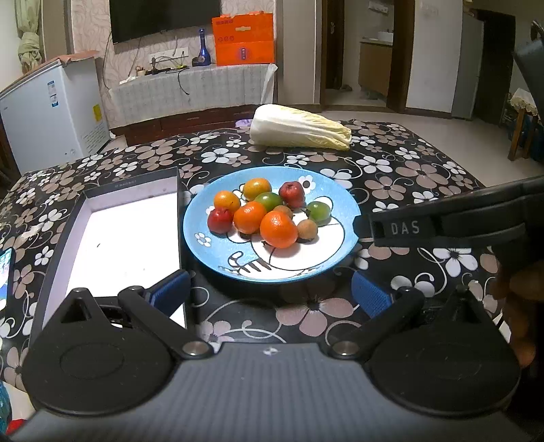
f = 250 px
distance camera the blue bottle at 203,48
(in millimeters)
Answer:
1625 millimeters.
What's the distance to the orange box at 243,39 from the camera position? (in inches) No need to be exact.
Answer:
56 inches.
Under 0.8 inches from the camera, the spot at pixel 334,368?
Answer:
No.
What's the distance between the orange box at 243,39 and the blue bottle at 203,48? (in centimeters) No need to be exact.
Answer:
41 centimeters.
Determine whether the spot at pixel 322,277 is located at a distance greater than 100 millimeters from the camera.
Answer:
Yes.
